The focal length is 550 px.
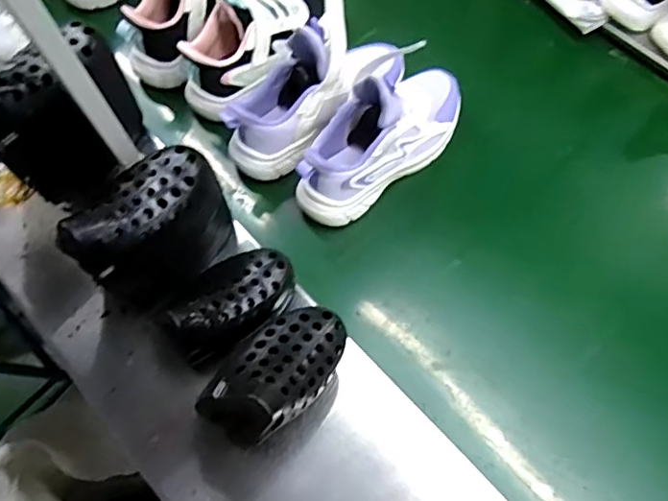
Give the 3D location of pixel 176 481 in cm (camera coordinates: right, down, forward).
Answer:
(-15.2, 22.3, 54.1)

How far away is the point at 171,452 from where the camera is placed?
55.3 centimetres

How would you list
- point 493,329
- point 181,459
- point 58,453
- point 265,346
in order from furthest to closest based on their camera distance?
point 58,453 > point 493,329 > point 181,459 > point 265,346

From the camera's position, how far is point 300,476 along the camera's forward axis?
53.6 cm

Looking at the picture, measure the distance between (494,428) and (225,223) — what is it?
367mm

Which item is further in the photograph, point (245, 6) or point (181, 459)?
point (245, 6)

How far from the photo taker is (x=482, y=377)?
0.591 m

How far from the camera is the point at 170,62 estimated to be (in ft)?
2.415

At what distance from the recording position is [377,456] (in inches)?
21.23

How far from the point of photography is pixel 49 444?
1.075 m

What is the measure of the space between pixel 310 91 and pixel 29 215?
35.8 centimetres

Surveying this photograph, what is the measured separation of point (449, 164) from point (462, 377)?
0.866ft

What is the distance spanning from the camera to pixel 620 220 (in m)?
0.627

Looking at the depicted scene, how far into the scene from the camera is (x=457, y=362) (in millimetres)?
598

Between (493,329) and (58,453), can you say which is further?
(58,453)

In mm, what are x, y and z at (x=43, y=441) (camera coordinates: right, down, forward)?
(-544, 360, 1069)

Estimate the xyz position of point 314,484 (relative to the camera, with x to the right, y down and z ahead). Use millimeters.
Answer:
(-18, 225, 531)

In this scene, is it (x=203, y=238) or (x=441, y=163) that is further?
(x=441, y=163)

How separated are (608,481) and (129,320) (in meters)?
0.526

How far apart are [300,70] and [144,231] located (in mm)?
279

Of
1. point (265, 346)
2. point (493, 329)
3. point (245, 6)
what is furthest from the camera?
point (245, 6)

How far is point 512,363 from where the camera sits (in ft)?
1.935

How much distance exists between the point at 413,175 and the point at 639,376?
0.345 m
